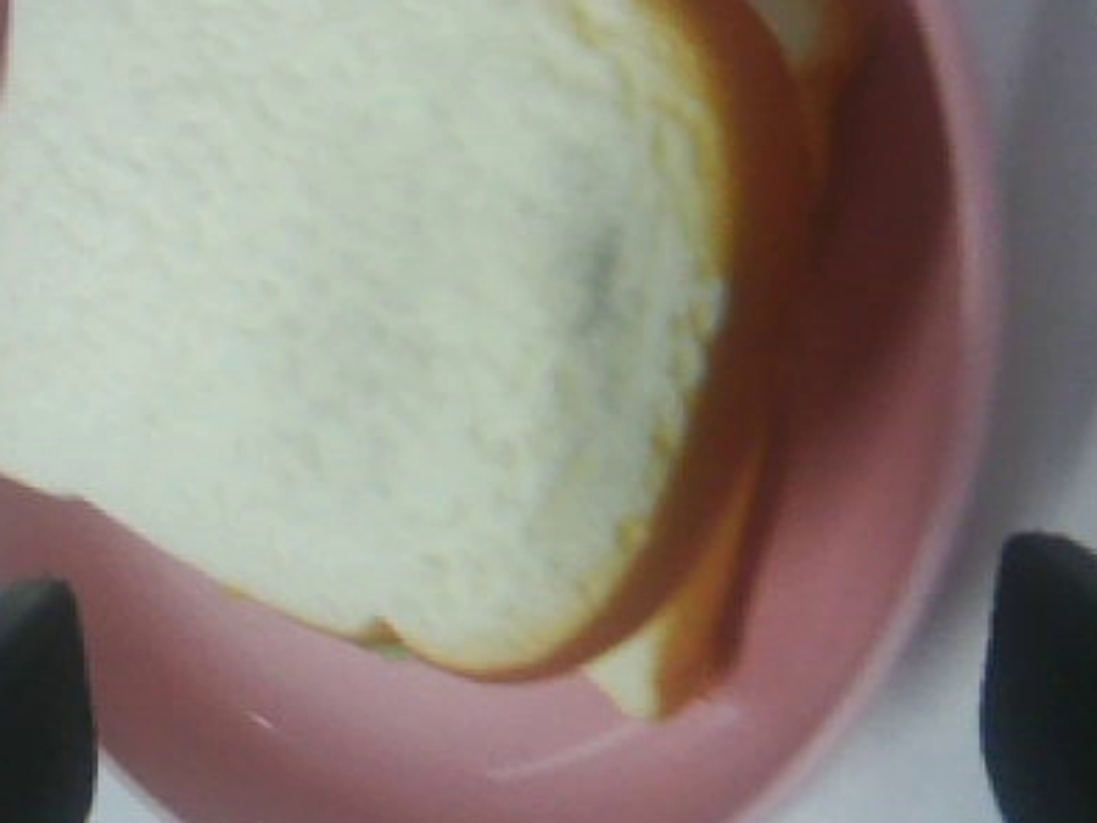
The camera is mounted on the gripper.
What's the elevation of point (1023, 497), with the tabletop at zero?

About 0.00 m.

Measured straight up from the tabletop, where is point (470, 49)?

About 0.06 m.

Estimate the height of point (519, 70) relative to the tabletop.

About 0.06 m.

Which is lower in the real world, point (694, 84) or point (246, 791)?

Point (246, 791).

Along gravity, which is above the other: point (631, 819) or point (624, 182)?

Point (624, 182).

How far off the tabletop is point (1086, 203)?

About 0.00 m.

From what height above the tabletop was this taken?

About 0.20 m.

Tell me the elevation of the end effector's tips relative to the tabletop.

About 0.10 m.

